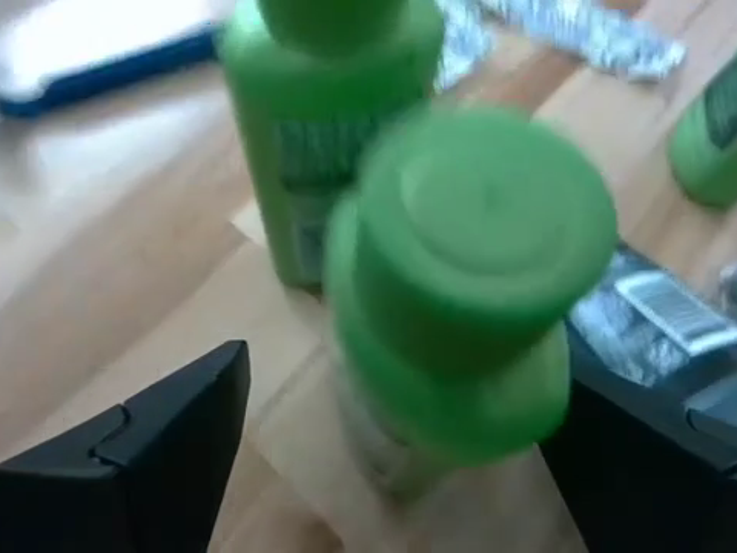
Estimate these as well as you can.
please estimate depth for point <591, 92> 18.2 cm
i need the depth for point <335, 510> 12.0 cm
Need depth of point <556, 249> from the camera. 4.6 cm
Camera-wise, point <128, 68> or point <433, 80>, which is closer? Point <433, 80>
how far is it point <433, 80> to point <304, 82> 2.3 cm
